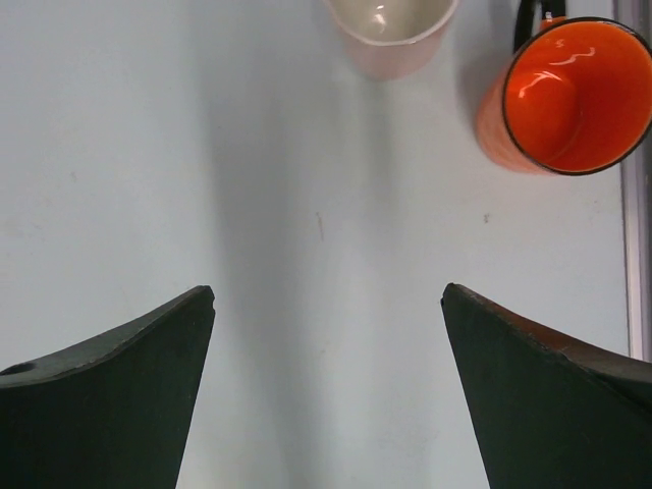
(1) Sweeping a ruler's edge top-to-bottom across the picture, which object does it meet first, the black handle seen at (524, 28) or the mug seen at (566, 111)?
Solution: the black handle
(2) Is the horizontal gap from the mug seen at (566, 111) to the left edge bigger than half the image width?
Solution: yes
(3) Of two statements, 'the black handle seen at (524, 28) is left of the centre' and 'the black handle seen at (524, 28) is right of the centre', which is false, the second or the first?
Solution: the first
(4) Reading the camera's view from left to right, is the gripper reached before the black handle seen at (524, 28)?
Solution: yes
